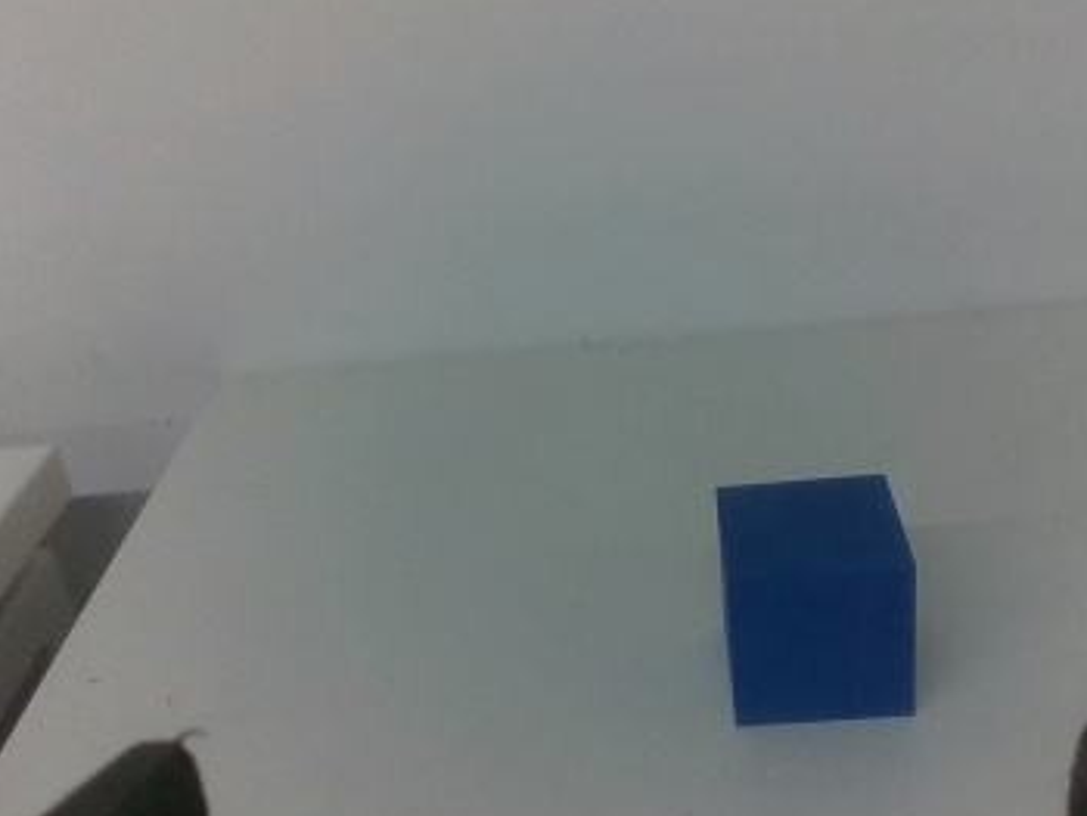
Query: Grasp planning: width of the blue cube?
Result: That'd be about 5.0 cm.
